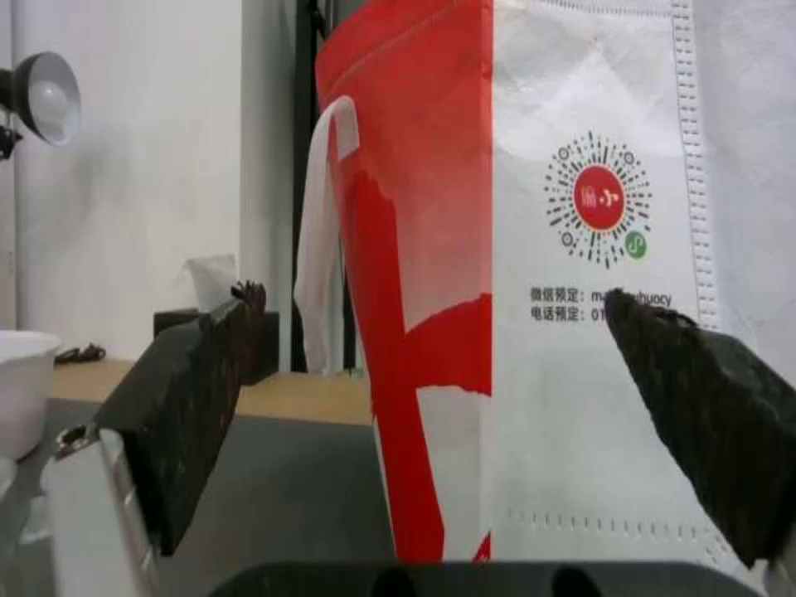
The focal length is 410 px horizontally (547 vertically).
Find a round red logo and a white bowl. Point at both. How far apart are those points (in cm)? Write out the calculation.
Round red logo: at (598, 197), depth ≈ 17.7 cm
White bowl: at (21, 396), depth ≈ 41.5 cm
Offset across the image ≈ 49.5 cm
Depth offset = 41.5 - 17.7 = 23.8 cm
Straight-line distance = sqrt(offset across the image^2 + depth offset^2) = sqrt(49.5^2 + 23.8^2) = 54.9 cm
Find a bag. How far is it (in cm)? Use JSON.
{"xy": [507, 168], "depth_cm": 18.0}
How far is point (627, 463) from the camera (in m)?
0.167
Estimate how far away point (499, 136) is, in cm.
18.2
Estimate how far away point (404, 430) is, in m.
0.204
